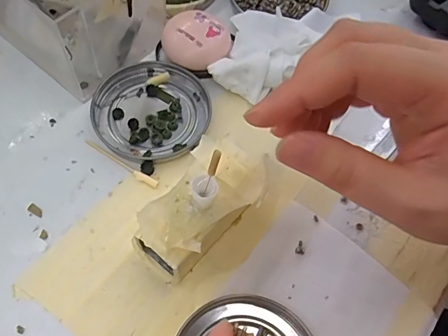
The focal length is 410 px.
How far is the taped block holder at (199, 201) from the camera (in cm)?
23.3
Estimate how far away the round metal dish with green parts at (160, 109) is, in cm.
28.4
